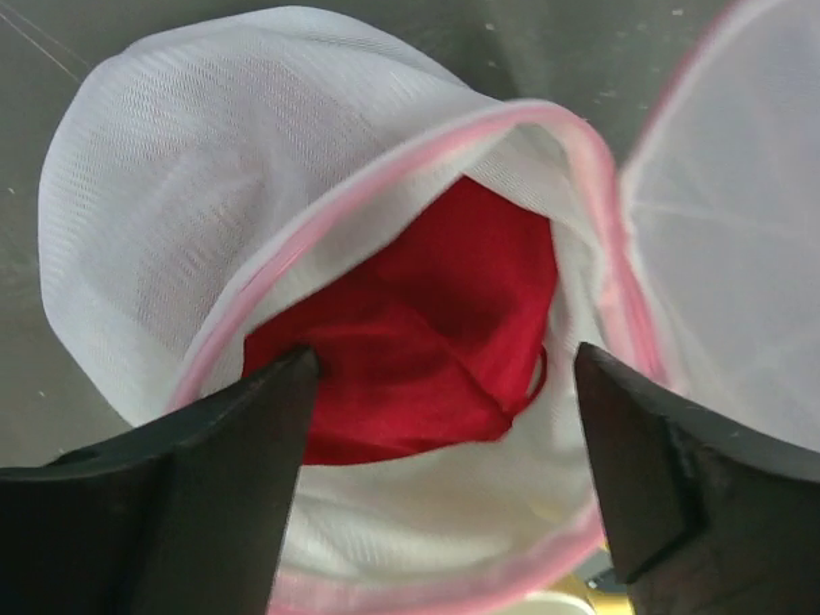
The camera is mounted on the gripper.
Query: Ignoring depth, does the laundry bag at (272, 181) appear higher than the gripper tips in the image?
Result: yes
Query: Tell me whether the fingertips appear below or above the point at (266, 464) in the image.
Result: above
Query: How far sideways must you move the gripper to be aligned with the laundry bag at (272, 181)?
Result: 44 mm to the left
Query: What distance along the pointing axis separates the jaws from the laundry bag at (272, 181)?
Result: 27 mm
